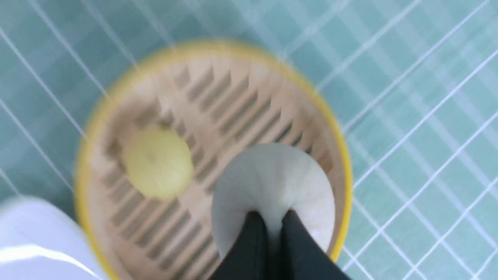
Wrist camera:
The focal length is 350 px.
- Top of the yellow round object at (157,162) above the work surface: 6.4 centimetres
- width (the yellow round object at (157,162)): 6.0 centimetres
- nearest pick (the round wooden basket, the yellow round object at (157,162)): the yellow round object
